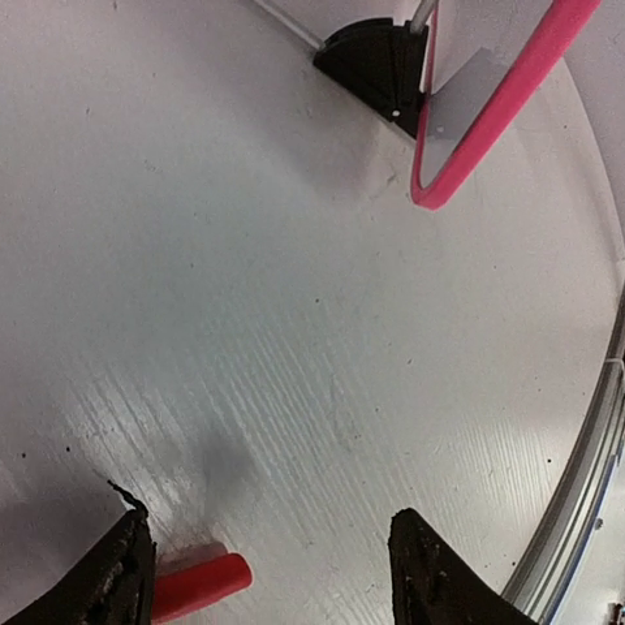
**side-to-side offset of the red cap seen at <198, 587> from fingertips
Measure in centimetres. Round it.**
2cm left

